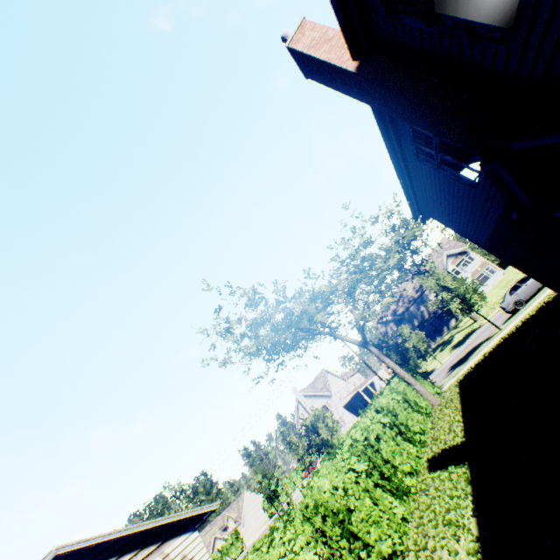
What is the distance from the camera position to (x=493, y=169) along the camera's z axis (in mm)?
4855

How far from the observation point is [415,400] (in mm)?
15398

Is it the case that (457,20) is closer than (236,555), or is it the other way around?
(457,20)

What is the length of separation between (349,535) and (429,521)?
78.7 inches

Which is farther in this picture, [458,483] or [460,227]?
[460,227]

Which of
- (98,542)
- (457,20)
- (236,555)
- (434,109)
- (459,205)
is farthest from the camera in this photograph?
(236,555)

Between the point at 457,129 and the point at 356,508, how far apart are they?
821cm

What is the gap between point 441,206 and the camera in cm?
1115

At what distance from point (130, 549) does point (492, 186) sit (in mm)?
17760

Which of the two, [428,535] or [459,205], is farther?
[459,205]

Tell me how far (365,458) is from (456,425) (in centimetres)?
446

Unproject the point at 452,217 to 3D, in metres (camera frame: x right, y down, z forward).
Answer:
(7.09, -2.57, 11.49)

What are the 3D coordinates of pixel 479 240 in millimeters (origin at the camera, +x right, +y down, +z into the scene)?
(8459, -1692, 11898)

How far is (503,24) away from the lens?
7.80 m

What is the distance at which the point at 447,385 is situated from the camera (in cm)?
2159

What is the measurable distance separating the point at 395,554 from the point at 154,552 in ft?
34.2

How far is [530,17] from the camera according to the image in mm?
3117

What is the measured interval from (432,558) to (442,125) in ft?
26.9

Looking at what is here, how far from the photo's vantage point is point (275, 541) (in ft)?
17.4

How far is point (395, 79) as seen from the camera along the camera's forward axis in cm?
488

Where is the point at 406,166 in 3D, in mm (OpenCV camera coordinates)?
(4353, -3901, 9641)

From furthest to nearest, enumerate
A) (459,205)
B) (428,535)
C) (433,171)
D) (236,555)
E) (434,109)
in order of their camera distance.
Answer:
1. (236,555)
2. (459,205)
3. (433,171)
4. (428,535)
5. (434,109)

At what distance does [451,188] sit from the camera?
8.93 m
